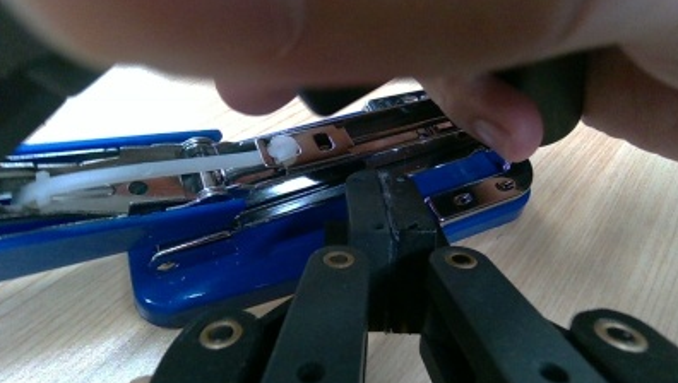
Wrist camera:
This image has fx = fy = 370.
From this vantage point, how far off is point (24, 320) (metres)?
0.095 metres
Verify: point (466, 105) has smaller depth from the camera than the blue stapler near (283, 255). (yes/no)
yes
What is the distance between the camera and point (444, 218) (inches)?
4.5 inches
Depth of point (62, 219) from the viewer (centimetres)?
7.8 centimetres
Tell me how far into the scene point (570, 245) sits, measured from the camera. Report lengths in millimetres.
134 millimetres
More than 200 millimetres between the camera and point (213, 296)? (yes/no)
no
